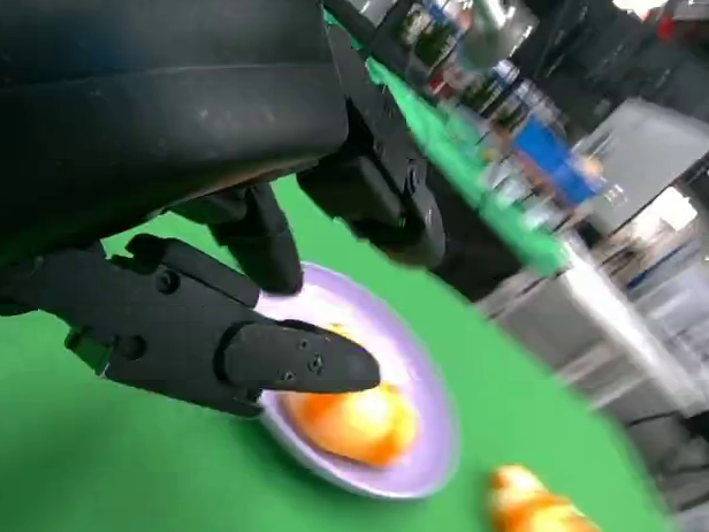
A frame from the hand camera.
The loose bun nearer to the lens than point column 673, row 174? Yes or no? Yes
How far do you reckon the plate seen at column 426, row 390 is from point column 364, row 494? Close to 140 mm.
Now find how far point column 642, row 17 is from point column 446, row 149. ~1714 mm
